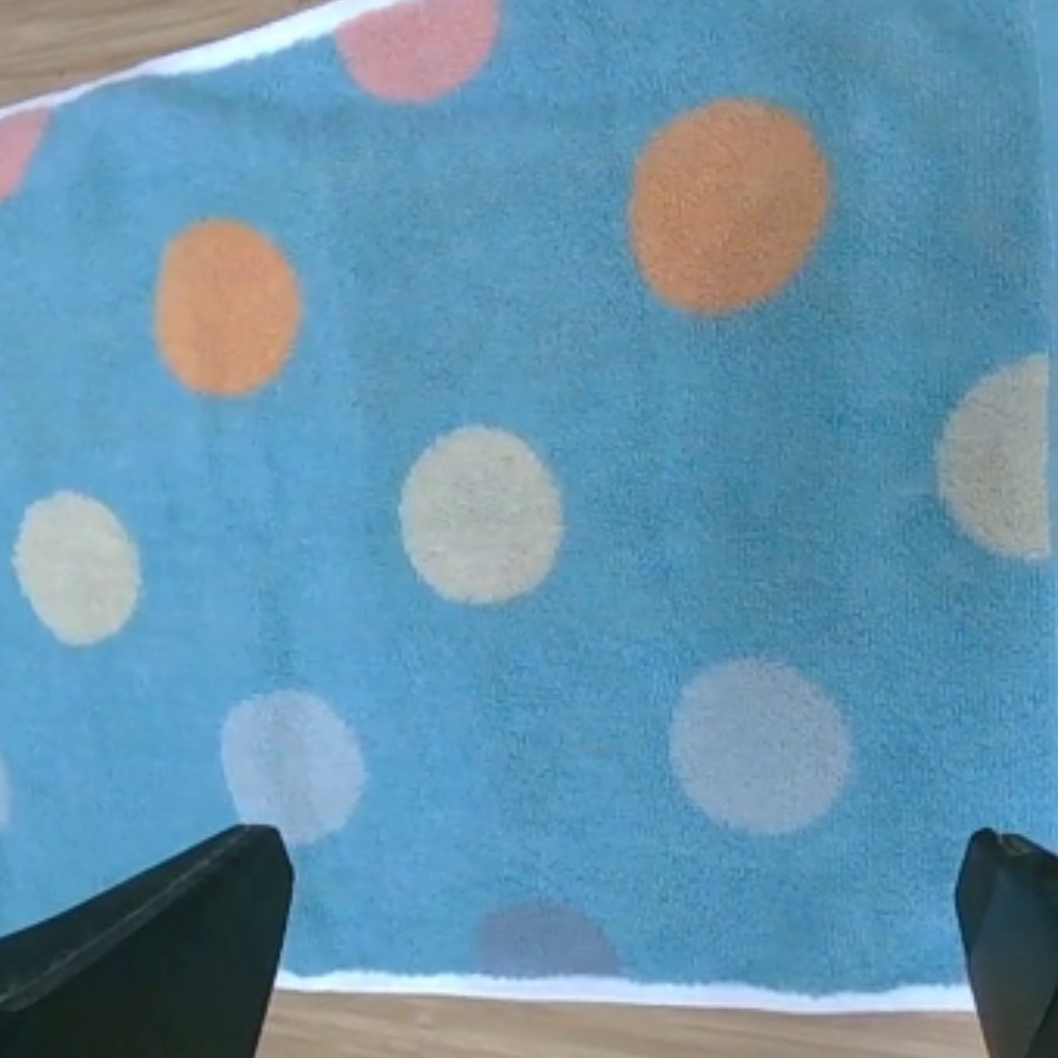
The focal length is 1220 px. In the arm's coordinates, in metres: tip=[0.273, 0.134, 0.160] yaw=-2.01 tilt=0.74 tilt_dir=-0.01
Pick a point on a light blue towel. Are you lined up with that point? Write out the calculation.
Light blue towel: pixel (486, 427)
Spot straight below the gripper: (854, 658)
Gap right in the image ≈ -0.092 m
Gap up in the image ≈ 0.053 m
Image right, in the arm's axes = (cos(yaw), sin(yaw)) = (cos(-2.01), sin(-2.01)) = (-0.425, -0.905)
Image up, in the arm's axes = (-sin(yaw), cos(yaw)) = (0.905, -0.425)
Move = gap right × image right + gap up × image up = -0.092 × (-0.425, -0.905) + 0.053 × (0.905, -0.425) = (0.087, 0.061) m
Target = tip + move = (0.273, 0.134) + (0.087, 0.061) = (0.360, 0.195) m
Length of the move = √(0.087² + 0.061²) = 0.106 m
Lined up (within 0.02 m)? 0.106 ≥ 0.02, so no
